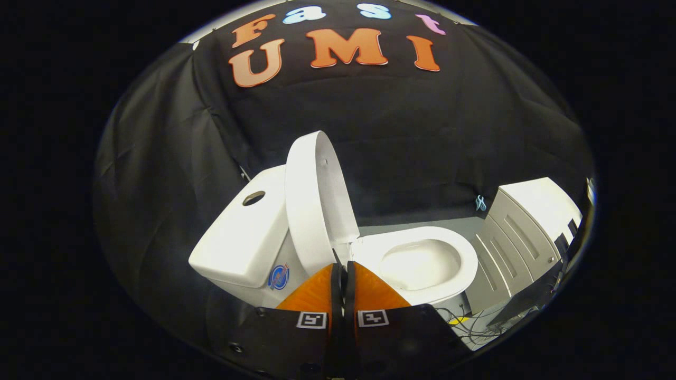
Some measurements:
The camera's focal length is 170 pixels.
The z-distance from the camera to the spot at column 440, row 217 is 1268 millimeters.
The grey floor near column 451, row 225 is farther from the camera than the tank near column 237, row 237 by 985 millimeters.
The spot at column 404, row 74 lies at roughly 654 millimeters from the camera.
